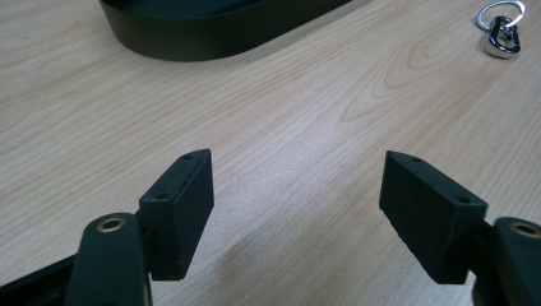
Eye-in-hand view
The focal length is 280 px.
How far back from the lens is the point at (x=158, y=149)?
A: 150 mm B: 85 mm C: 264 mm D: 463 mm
A
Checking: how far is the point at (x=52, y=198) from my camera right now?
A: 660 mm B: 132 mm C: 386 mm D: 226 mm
B
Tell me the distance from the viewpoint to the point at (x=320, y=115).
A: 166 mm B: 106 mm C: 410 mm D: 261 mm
A
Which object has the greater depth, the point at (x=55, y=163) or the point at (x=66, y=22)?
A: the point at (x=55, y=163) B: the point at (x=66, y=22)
B
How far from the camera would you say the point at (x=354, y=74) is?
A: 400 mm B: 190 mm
B
